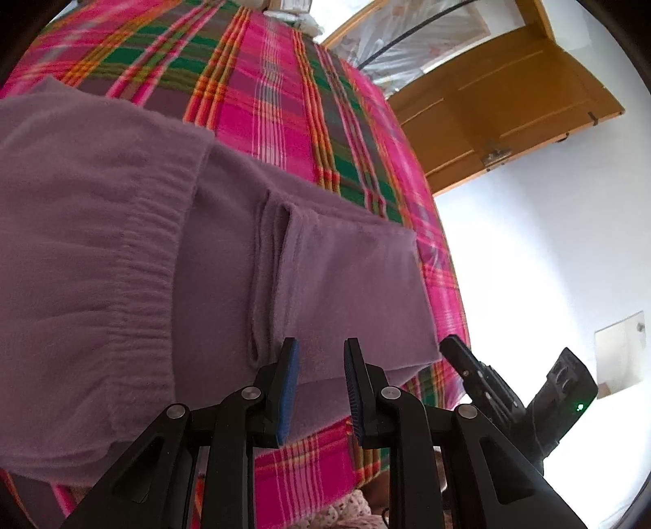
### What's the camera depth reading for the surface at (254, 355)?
It's roughly 12.9 centimetres from the lens.

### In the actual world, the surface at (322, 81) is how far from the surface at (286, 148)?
Roughly 21.4 centimetres in a straight line.

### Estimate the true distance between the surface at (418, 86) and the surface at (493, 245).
About 135.1 centimetres.

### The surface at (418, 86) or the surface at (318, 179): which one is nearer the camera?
The surface at (318, 179), by the look of it.

